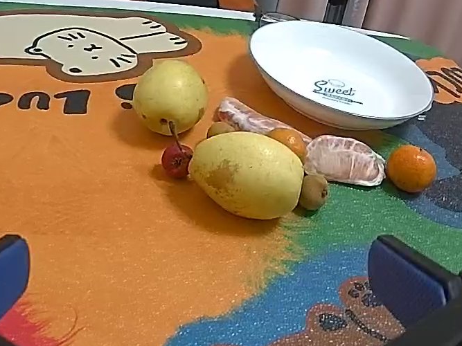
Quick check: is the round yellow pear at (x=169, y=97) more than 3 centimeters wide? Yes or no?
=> yes
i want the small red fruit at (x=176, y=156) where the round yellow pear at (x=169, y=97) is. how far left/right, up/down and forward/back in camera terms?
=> left 0.7 centimeters, up 4.6 centimeters, forward 2.1 centimeters
